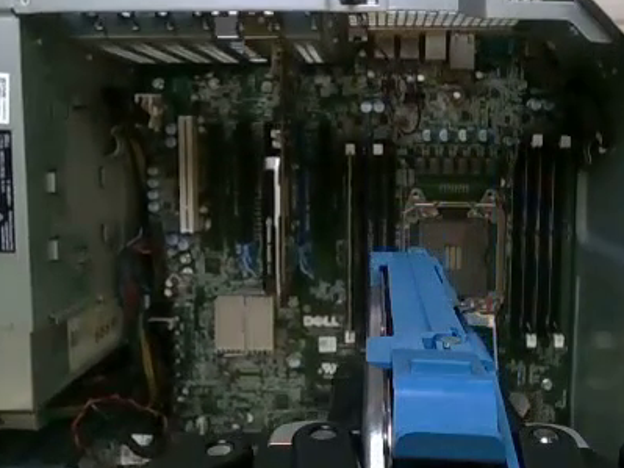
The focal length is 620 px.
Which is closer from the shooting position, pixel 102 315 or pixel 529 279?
pixel 102 315

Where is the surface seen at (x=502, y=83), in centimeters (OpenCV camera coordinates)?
(14.1, -11.1, 44.4)

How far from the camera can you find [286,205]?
0.407m

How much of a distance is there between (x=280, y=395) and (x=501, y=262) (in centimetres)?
19.9

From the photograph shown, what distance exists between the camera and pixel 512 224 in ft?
1.500

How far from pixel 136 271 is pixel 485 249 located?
0.251 m

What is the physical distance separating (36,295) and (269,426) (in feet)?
0.728

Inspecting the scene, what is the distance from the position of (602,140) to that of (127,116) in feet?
1.076

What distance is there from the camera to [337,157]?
0.462m

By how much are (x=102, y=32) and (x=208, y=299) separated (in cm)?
21.5

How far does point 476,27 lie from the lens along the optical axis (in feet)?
1.205

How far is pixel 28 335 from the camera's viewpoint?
0.346 metres

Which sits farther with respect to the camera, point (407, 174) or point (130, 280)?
point (407, 174)

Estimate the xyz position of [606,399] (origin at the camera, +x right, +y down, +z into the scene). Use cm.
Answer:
(19.4, 11.0, 39.6)

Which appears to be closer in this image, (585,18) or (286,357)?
(585,18)

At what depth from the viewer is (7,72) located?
0.325m

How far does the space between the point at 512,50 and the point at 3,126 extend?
13.05 inches

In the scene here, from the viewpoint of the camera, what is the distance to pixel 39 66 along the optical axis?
340 mm

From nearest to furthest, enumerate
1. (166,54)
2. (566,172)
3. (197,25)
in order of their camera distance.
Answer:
(197,25) < (166,54) < (566,172)

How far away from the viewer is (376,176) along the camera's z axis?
0.459m

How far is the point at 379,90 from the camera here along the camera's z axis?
0.453 meters

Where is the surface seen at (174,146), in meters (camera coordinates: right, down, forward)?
(-0.102, -0.066, 0.471)

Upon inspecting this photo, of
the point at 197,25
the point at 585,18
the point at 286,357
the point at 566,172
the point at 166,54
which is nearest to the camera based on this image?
the point at 585,18
